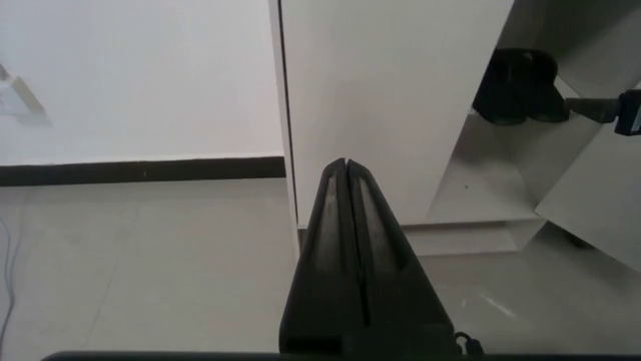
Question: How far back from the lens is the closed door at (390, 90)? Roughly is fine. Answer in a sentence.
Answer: The distance between the lens and the closed door at (390, 90) is 359mm.

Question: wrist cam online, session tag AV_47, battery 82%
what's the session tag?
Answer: AV_47

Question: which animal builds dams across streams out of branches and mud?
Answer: the beaver

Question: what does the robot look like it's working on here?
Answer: It seems to be opening or closing a white cabinet's door.

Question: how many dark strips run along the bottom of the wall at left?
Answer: just one

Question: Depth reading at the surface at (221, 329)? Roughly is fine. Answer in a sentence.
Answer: The surface at (221, 329) is at a depth of 560mm.

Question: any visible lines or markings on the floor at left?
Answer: Yes, a thin seam line runs across the pale, smooth floor.

